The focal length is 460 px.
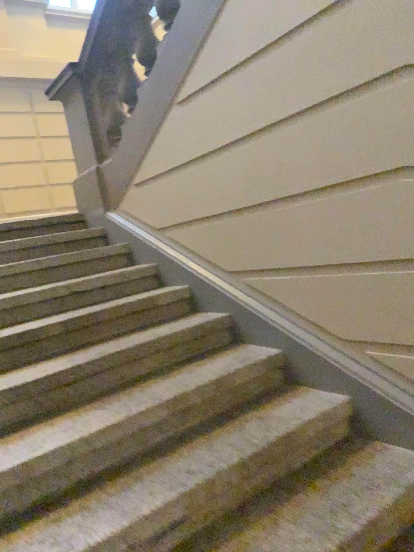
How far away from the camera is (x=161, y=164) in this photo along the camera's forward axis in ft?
8.87

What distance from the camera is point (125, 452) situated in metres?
1.58

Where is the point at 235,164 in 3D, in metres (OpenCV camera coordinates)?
(0.14, -0.50, 2.17)

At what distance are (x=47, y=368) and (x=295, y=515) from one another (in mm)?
1071

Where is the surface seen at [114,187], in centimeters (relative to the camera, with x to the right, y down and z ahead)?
(-64, -58, 322)

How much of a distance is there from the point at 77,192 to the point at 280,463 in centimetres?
272

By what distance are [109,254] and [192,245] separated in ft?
2.24

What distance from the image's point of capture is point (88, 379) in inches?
73.0

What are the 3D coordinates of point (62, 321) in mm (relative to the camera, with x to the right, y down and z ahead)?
(-682, 244, 2189)

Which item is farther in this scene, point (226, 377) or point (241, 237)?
point (241, 237)

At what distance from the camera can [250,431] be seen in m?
1.67

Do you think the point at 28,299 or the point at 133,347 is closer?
the point at 133,347

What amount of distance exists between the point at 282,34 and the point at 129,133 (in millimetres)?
1422

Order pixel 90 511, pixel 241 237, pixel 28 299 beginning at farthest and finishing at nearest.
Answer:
pixel 28 299, pixel 241 237, pixel 90 511

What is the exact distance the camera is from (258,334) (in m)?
2.18

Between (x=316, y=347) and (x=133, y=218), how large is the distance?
1672 mm

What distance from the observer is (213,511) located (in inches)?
54.7

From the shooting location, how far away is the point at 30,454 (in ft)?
4.72

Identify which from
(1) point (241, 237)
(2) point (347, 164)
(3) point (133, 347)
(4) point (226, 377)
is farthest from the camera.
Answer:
(1) point (241, 237)

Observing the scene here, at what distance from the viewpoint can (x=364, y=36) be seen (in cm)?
152

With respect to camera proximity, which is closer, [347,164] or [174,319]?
[347,164]

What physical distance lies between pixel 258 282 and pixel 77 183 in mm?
2026

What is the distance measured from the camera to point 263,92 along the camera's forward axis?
1.93 meters
